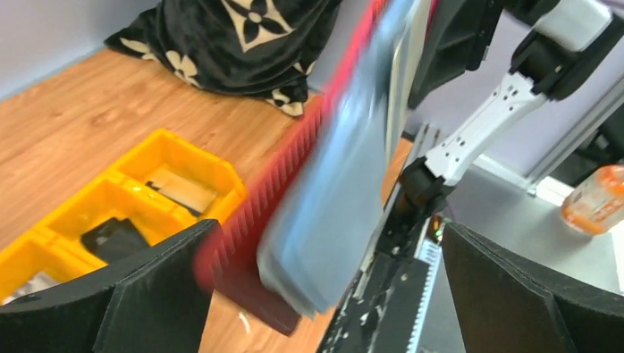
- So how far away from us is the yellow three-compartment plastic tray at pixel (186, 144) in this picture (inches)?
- Relative to the camera, the yellow three-compartment plastic tray at pixel (186, 144) sits at a depth of 25.6 inches.
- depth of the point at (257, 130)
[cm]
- From the viewpoint of this photo, the point at (257, 130) is 81.5 centimeters away.
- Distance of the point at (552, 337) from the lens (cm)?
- Looking through the camera, the point at (552, 337) is about 7.2 centimeters away.
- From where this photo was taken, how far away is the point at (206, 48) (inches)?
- The point at (206, 48) is at a depth of 30.4 inches.
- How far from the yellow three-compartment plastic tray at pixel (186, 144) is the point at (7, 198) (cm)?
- A straight line from the point at (7, 198) to the yellow three-compartment plastic tray at pixel (186, 144) would be 27.5 centimeters long.
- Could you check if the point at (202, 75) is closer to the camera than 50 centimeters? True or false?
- False
